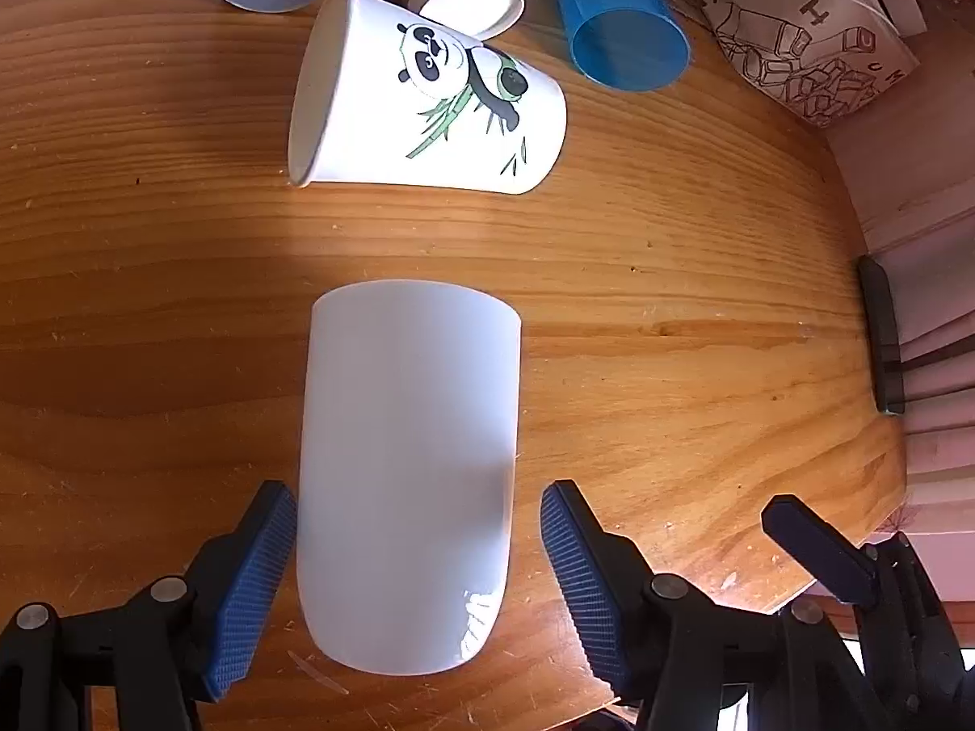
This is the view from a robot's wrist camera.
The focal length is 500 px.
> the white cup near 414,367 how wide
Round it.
5 centimetres
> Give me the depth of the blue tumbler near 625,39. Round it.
23 centimetres
